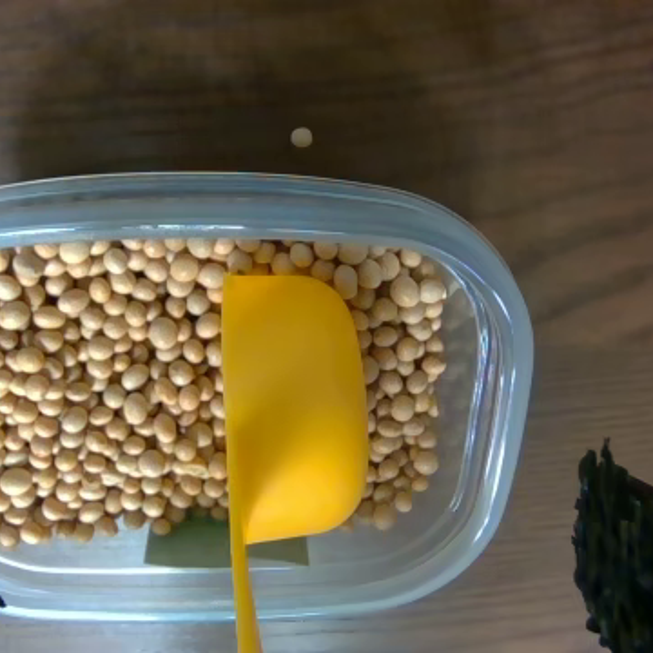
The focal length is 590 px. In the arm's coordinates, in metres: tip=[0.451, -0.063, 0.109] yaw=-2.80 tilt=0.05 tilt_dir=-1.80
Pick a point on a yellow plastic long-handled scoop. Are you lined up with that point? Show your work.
Yellow plastic long-handled scoop: at (292, 369)
Where the gripper would land: (256, 416)
Offset right in the picture ≈ 0.007 m
Offset up in the picture ≈ 0.008 m
Picture right, in the arm's axes = (cos(yaw), sin(yaw)) = (cos(-2.80), sin(-2.80)) = (-0.942, -0.335)
Picture up, in the arm's axes = (-sin(yaw), cos(yaw)) = (0.335, -0.942)
Move = offset right × picture right + offset up × picture up = 0.007 × (-0.942, -0.335) + 0.008 × (0.335, -0.942) = (-0.004, -0.010) m
New position = tip + move = (0.451, -0.063) + (-0.004, -0.010) = (0.447, -0.073) m
Length of the move = √((-0.004)² + (-0.010)²) = 0.011 m
Lined up (within 0.02 m)? 0.011 < 0.02, so yes
